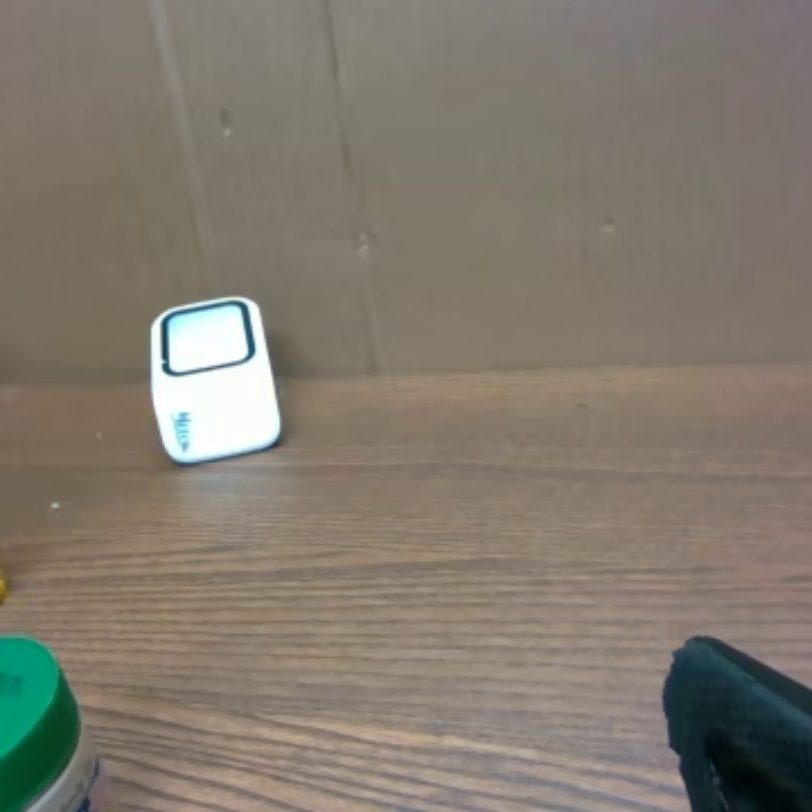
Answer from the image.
[request] If the gripper was sweeping leftward in the camera view to line up with the green-lidded jar at pixel (16, 763) and stopped now, which describes its error, overshot or stopped short?
[reply] stopped short
[request] To approach the green-lidded jar at pixel (16, 763) from its side facing away from the gripper, should you come in from the left or right, in the camera's view?
[reply] left
